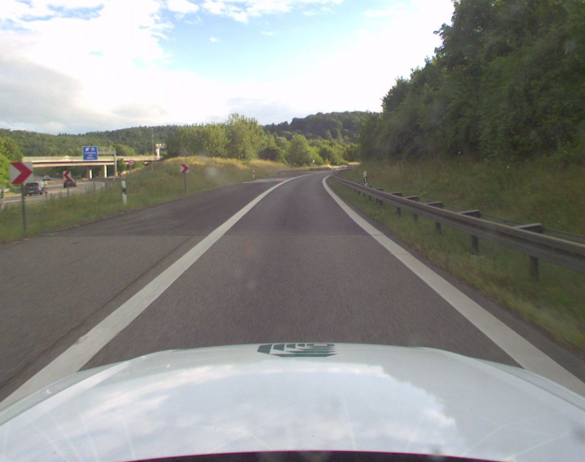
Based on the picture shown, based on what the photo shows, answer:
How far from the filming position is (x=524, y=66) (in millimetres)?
16973

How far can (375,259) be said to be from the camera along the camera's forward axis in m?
7.80

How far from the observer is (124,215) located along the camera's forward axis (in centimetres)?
1531

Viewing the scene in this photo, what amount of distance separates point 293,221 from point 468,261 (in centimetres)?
657

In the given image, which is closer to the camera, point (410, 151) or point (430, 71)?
point (410, 151)

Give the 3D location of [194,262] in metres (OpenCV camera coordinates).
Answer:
(-1.56, 0.47, 7.67)

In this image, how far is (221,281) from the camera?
21.2 ft

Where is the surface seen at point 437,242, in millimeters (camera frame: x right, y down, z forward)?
(2677, 178, 8837)

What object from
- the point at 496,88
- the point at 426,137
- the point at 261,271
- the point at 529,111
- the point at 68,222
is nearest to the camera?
the point at 261,271

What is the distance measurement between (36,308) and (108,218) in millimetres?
9583

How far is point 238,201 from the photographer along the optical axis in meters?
20.8

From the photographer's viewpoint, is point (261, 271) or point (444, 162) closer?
point (261, 271)

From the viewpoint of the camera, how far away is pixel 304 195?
24568mm

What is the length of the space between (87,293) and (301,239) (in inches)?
188

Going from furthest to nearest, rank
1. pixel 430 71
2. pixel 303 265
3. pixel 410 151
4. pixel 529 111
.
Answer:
1. pixel 430 71
2. pixel 410 151
3. pixel 529 111
4. pixel 303 265

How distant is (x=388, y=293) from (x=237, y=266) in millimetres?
2576

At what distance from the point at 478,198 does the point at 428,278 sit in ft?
30.2

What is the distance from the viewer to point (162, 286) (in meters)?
6.23

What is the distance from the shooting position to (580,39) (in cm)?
1490

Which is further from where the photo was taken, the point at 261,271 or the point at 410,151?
the point at 410,151

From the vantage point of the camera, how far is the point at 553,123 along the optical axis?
15.6m

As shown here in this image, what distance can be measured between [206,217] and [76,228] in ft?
12.1

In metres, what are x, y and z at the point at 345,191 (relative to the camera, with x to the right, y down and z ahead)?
(2.91, -2.20, 25.92)
